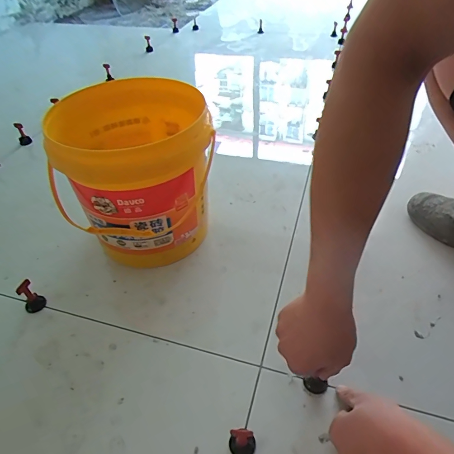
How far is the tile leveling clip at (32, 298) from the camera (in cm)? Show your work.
Edge pixels: (19, 285), (41, 310)
Actual span ≈ 5.2 cm
Apparent span = √((41 − 19)² + (310 − 285)²) = 33 px
Focal length ≈ 350 px
Distance from the camera = focal length × actual span ÷ apparent span = 350 × 5.2 ÷ 33 = 55.2 cm
